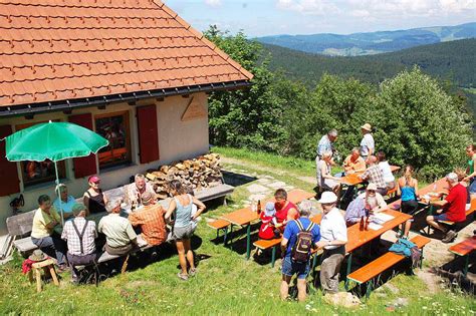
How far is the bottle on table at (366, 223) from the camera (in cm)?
703.1
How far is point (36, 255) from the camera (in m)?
6.262
